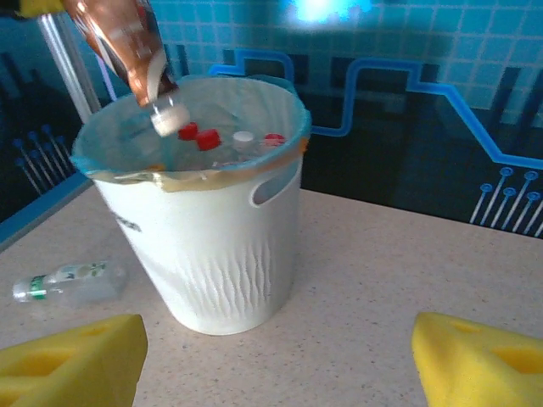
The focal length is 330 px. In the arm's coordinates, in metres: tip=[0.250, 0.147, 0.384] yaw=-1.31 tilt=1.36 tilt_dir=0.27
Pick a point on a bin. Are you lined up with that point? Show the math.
Bin: at (211, 246)
Where the gripper would land, going straight down: below the picture
Error right in the picture ≈ -0.073 m
Error up in the picture ≈ 0.196 m
Picture right, in the arm's axes = (cos(yaw), sin(yaw)) = (cos(-1.31), sin(-1.31)) = (0.258, -0.966)
Picture up, in the arm's axes = (-sin(yaw), cos(yaw)) = (0.966, 0.258)
Move = error right * picture right + error up * picture up = -0.073 * (0.258, -0.966) + 0.196 * (0.966, 0.258) = (0.171, 0.121) m
Goal = tip + move = (0.250, 0.147) + (0.171, 0.121) = (0.421, 0.268) m
Distance to move = sqrt(0.171^2 + 0.121^2) = 0.209 m
Lined up (within 0.02 m)? 0.209 >= 0.02, so no
